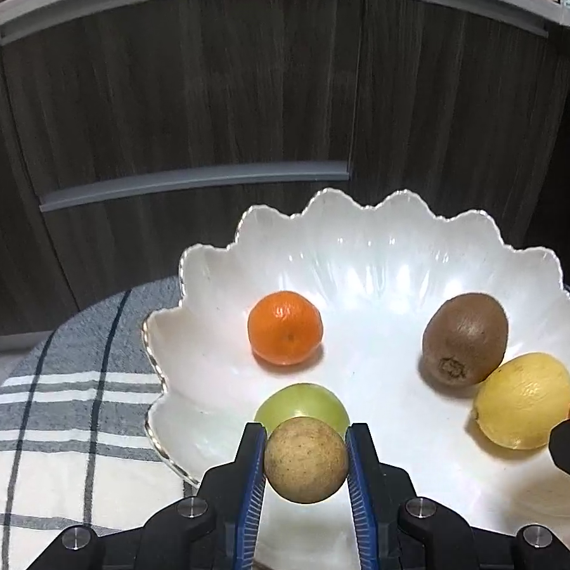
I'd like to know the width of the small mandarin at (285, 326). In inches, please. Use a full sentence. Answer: In reality, the small mandarin at (285, 326) is 1.8in wide.
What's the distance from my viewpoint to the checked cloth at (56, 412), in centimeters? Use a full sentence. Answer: The checked cloth at (56, 412) appears at a camera distance of 22.5cm.
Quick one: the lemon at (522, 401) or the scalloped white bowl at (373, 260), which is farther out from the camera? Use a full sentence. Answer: Of the scalloped white bowl at (373, 260) and the lemon at (522, 401), the one farther from the camera is the scalloped white bowl.
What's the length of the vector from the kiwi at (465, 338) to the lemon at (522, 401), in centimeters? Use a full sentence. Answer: The kiwi at (465, 338) and the lemon at (522, 401) are 4.8cm apart.
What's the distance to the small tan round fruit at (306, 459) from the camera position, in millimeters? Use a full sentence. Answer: The camera sees the small tan round fruit at (306, 459) at a depth of 99mm.
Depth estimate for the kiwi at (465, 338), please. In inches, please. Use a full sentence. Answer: The kiwi at (465, 338) lies at roughly 8.2in from the camera.
